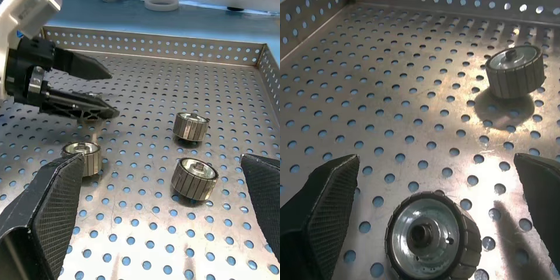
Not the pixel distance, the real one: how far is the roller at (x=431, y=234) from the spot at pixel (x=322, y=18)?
26.5 cm
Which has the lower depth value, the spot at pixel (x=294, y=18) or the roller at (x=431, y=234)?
the roller at (x=431, y=234)
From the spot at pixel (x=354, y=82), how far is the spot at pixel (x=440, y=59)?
7.8 cm
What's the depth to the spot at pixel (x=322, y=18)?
25.2 cm
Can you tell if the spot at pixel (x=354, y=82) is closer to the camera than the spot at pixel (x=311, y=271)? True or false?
false
